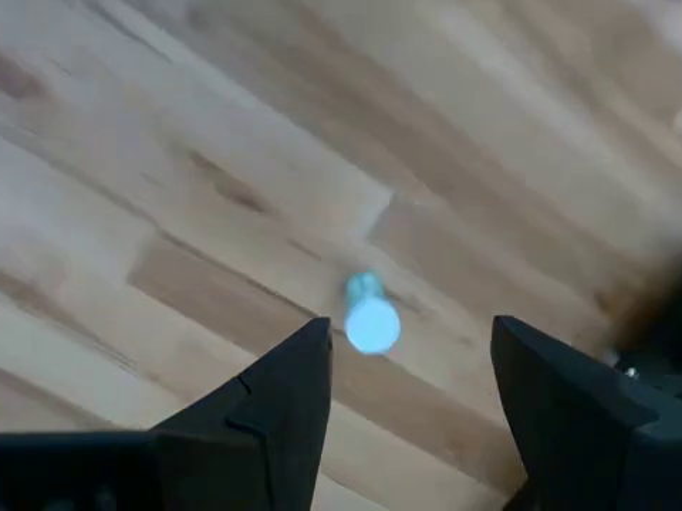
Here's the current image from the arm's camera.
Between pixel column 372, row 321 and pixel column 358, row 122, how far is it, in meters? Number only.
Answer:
0.115
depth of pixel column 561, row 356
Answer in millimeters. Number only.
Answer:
79
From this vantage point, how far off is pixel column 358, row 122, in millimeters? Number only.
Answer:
262
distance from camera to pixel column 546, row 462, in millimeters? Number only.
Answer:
77
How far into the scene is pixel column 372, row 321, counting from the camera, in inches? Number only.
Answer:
8.8
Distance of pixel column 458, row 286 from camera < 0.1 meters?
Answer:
No.
